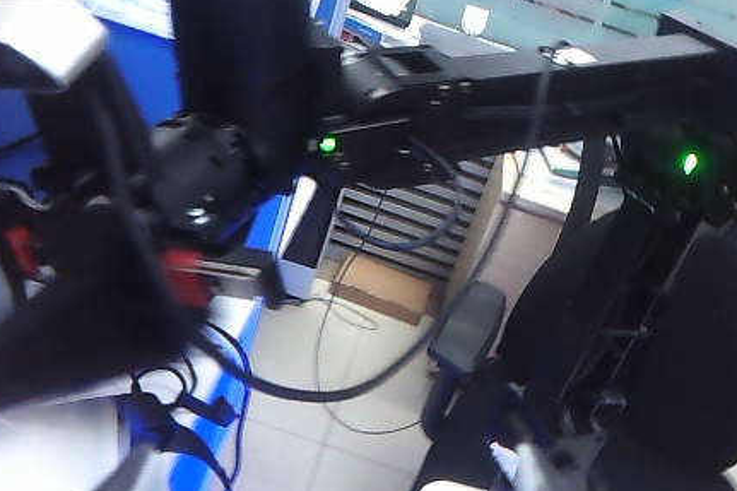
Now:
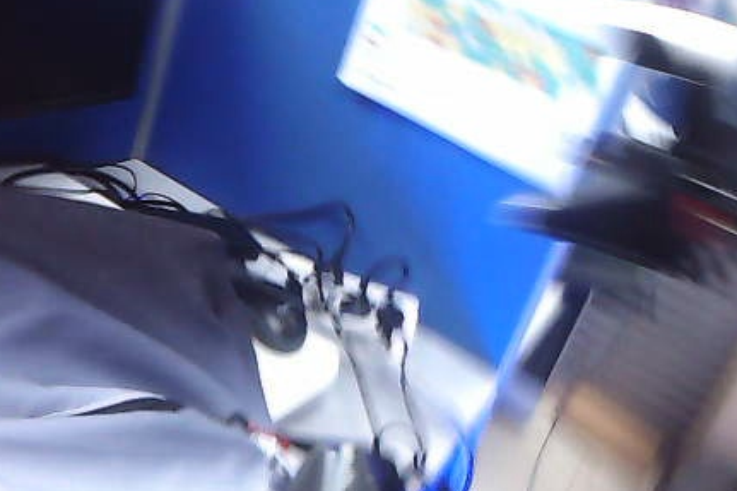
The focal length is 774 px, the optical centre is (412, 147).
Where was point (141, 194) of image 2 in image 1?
out of view
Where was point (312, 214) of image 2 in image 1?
[11, 148]
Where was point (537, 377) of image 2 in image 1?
[306, 264]
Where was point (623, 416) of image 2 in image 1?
[391, 280]
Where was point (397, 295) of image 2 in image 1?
hidden
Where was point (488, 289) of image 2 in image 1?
hidden
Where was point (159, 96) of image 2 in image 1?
out of view
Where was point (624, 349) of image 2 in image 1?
[384, 219]
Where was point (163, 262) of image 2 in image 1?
out of view
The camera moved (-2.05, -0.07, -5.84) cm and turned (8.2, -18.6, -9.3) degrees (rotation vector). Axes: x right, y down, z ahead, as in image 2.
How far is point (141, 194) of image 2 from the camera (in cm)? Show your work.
Same point in image 1: out of view, so can't triangulate
Depth by eye ~ 104.1 cm
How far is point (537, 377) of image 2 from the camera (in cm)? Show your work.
Same point in image 1: (306, 264)
Lens distortion: small
With the camera's turn undone = (306, 264) rotated by (-8.2, 18.6, 9.3) degrees = (532, 383)
Parallax in y = 383 - 377 = 6 px, too small to triangulate
Depth by eye ~ 230.2 cm
